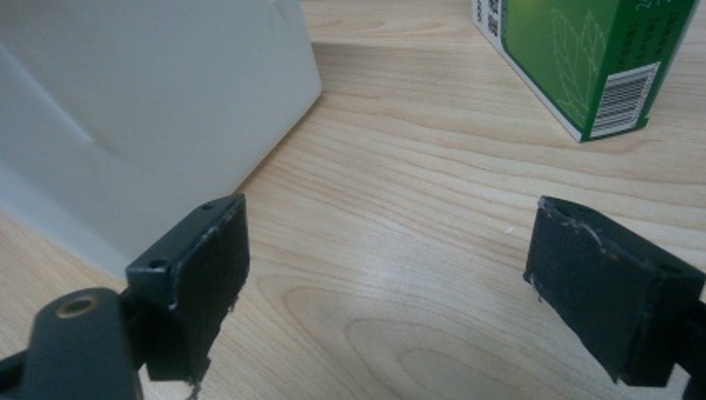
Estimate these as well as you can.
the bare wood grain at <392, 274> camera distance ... 14.0 cm.
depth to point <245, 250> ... 9.1 cm.
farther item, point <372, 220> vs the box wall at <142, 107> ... Point <372, 220>.
